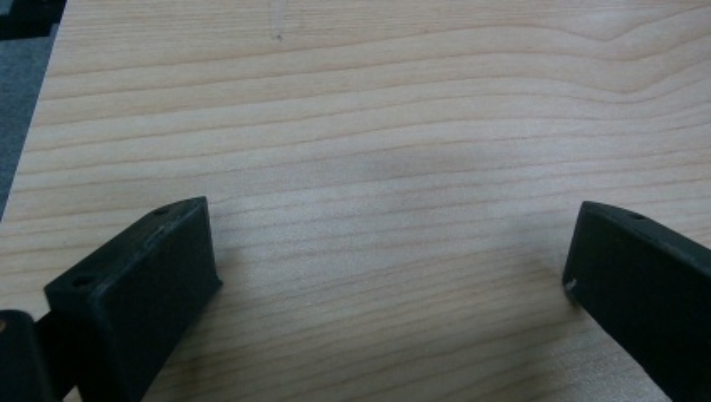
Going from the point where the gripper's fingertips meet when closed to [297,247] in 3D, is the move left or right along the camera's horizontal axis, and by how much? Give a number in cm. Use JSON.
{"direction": "left", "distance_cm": 2.6}

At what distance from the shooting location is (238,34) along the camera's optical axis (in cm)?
13.1

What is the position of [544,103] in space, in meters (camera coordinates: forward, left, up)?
(0.119, -0.063, 0.032)

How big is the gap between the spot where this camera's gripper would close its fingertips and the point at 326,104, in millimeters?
43

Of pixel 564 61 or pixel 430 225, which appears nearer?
pixel 430 225

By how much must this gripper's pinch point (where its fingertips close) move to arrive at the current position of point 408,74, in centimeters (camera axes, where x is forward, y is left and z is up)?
(1.1, -0.8, 5.0)

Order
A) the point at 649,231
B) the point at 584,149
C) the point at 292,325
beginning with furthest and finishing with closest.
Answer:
the point at 584,149 → the point at 292,325 → the point at 649,231

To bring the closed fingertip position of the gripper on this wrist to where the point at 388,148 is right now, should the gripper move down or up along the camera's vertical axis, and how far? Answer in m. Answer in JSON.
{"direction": "up", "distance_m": 0.023}

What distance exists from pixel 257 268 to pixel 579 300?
8.2cm

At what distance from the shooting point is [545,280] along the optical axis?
95 millimetres

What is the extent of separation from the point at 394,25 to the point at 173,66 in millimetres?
80

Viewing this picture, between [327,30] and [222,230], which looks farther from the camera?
[327,30]

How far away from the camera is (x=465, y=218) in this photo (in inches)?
4.01

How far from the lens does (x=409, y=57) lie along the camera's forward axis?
12.7cm

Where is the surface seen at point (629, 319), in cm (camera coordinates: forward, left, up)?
(7.0, -5.4, -2.3)

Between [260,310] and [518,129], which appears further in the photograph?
[518,129]

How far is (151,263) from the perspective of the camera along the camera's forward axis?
0.207 ft

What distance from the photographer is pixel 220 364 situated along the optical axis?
86 millimetres

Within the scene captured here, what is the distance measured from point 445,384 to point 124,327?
68mm

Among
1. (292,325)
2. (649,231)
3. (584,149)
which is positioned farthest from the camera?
(584,149)

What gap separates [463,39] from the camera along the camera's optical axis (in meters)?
0.131

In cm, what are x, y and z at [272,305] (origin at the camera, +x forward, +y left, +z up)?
(9.1, 2.0, -2.7)

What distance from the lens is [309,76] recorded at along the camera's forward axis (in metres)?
0.123

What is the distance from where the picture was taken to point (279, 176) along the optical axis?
4.20 inches

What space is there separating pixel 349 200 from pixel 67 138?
90mm

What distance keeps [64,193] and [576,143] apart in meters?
0.154
